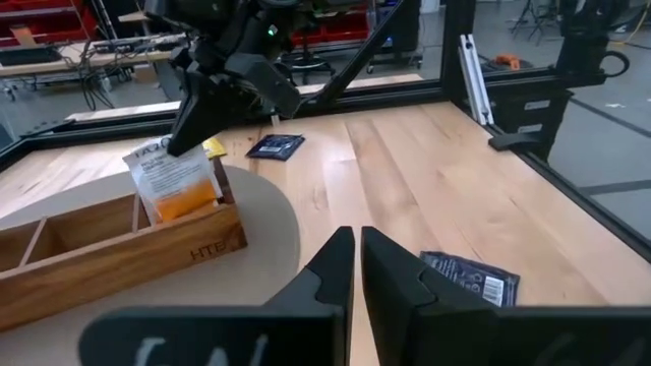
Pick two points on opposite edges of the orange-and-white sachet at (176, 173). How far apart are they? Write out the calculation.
True size ≈ 6.8 cm
Edges: (136, 190), (210, 159)
Size in pixels = √((210 − 136)² + (190 − 159)²) = 80 px
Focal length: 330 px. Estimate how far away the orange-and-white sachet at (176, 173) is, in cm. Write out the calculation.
Distance from the camera = focal length × true size ÷ size in pixels = 330 × 6.8 ÷ 80 = 28.1 cm
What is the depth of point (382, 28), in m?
0.510
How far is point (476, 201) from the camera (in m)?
0.337
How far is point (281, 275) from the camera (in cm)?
27.7
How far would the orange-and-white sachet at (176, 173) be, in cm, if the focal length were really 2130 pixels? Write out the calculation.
Distance from the camera = focal length × true size ÷ size in pixels = 2130 × 6.8 ÷ 80 = 181.1 cm
